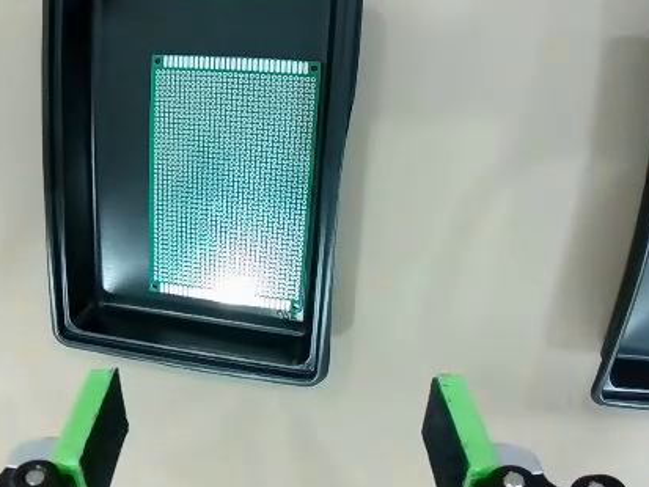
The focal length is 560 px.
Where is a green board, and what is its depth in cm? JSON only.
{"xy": [238, 184], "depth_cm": 26.3}
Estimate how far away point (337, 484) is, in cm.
30.1
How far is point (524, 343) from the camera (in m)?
0.259
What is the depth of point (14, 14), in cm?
26.2
